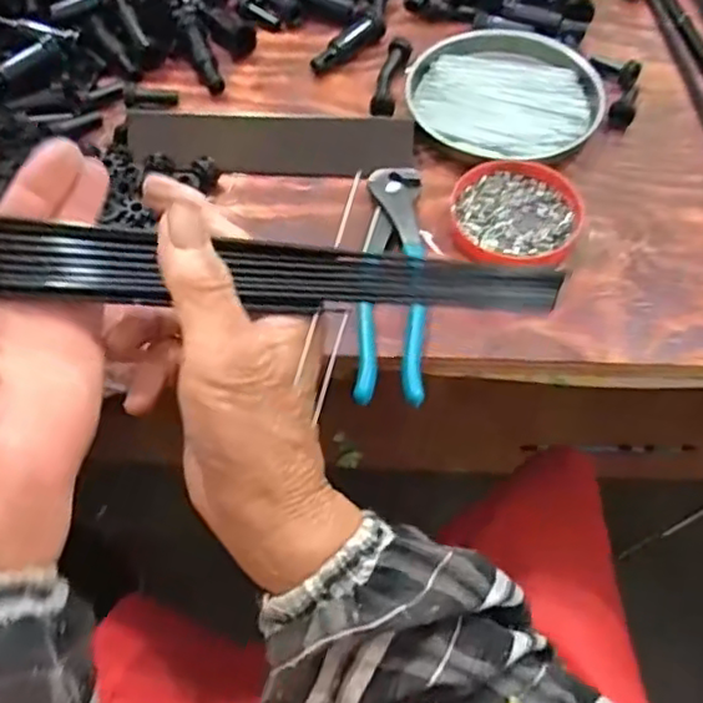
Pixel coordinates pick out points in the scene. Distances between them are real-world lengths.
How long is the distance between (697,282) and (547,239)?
93mm

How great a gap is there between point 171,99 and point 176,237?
30.9cm

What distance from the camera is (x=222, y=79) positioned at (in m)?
0.524

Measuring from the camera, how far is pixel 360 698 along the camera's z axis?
0.249 m

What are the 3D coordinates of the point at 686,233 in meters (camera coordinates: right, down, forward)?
(0.214, -0.075, 0.448)

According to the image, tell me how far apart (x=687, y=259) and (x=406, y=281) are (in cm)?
24.0

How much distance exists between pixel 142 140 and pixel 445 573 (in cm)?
35.3

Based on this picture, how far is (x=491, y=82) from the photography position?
51.5 cm

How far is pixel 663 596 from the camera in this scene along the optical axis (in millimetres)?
1261

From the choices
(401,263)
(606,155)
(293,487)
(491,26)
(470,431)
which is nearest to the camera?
(293,487)

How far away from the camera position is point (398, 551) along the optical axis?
0.262 meters

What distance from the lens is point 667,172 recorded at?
1.569 feet

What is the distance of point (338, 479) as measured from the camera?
1175mm

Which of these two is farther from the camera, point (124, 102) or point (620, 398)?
point (620, 398)

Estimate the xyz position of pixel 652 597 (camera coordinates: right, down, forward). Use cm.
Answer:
(54.7, 44.7, 127.1)

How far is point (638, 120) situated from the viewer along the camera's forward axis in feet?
1.647

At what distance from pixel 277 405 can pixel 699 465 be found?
1.185 metres

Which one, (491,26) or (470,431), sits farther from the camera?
(470,431)

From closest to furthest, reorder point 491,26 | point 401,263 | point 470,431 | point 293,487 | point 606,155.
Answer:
point 293,487, point 401,263, point 606,155, point 491,26, point 470,431

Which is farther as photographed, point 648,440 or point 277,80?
point 648,440

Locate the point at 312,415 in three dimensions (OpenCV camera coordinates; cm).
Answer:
(-1.5, 2.4, 26.5)

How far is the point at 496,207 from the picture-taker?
0.450 m

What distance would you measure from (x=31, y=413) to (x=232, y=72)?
383 millimetres
